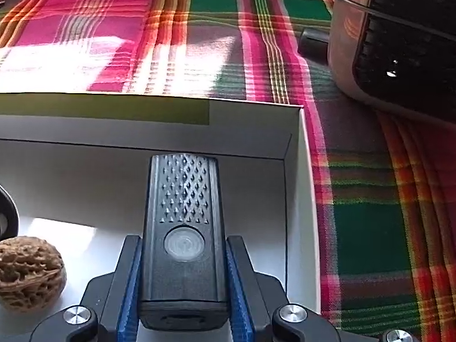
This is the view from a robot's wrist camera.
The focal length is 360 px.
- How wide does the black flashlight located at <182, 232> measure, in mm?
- Around 25 mm
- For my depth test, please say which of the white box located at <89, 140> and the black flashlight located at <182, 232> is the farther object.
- The white box
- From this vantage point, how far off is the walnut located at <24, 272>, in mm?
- Around 111 mm
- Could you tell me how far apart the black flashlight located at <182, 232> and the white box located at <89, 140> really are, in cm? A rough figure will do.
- Around 8 cm
